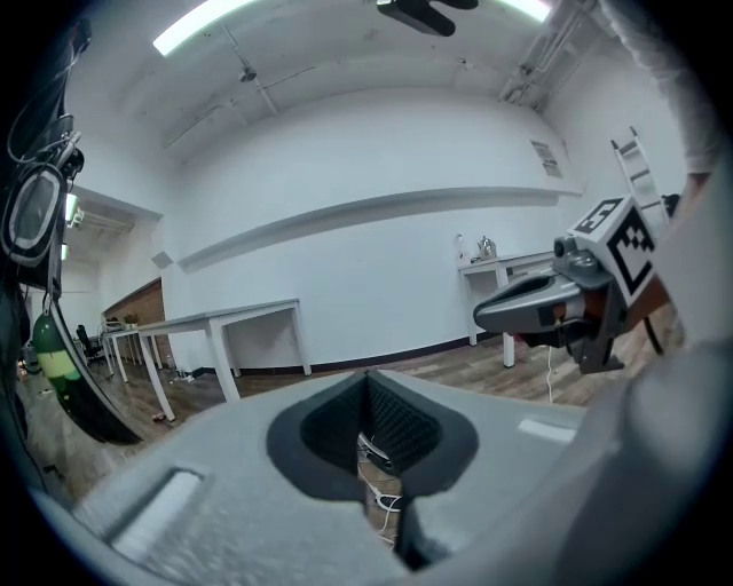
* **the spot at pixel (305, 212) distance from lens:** 1.45 metres
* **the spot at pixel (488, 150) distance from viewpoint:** 1.36 metres
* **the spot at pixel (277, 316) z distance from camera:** 1.62 metres
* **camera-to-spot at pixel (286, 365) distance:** 1.63 metres
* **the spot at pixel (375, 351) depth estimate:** 1.59 metres
